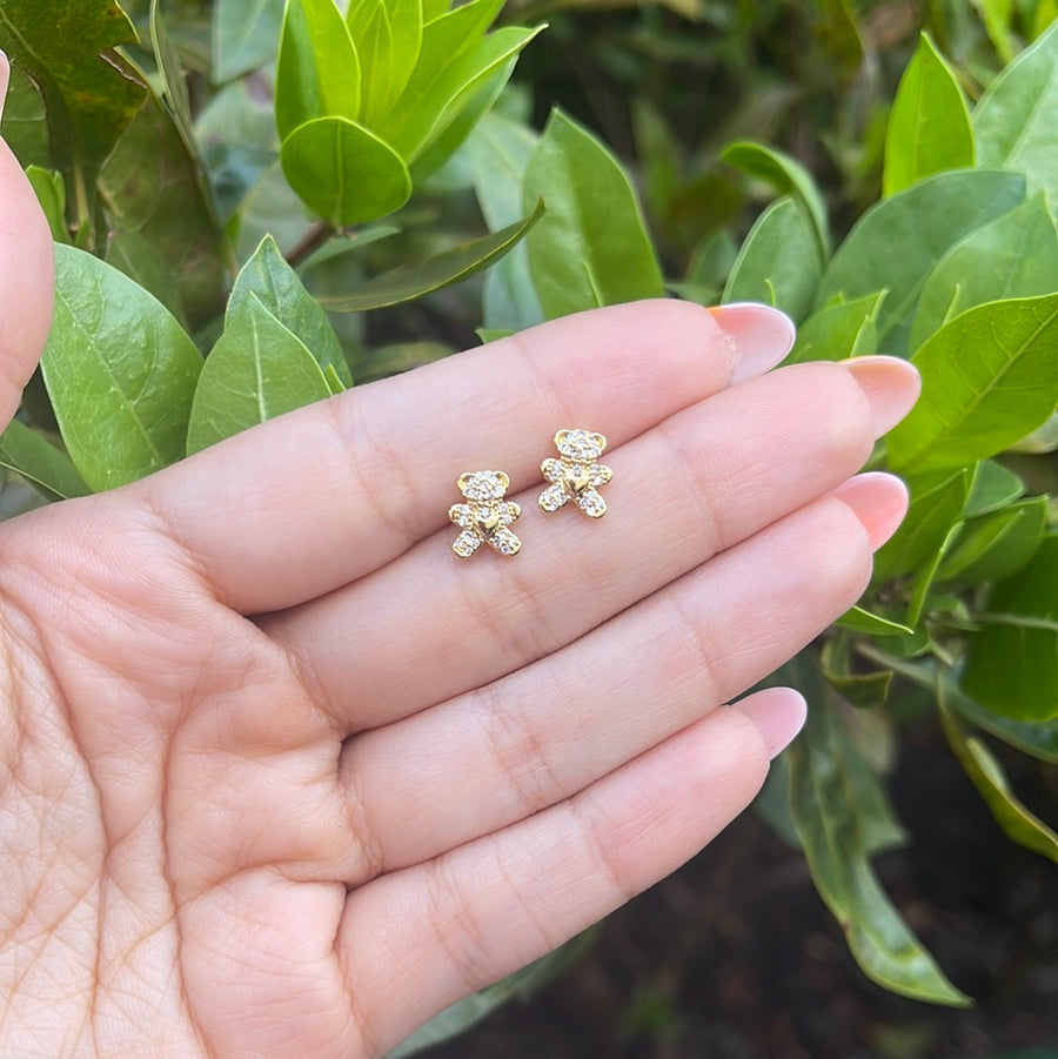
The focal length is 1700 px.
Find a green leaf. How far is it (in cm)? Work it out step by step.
Location: (848, 851)
Edges: (798, 682), (918, 999)
Apparent size = √((918 − 798)² + (999 − 682)²) = 339 px
Physical size ≈ 4.9 cm
Depth = focal length × physical size ÷ apparent size = 1700 × 4.9 ÷ 339 = 24.6 cm
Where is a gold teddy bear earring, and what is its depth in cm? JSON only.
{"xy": [576, 474], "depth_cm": 21.9}
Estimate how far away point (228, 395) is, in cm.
21.2
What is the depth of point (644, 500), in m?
0.222
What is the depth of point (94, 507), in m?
0.214
